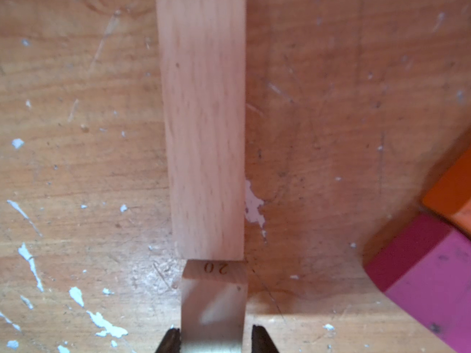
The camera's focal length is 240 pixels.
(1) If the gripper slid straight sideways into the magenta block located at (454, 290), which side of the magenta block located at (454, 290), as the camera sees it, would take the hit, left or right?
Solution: Left
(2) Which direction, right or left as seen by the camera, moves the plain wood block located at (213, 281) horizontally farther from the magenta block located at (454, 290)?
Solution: Left
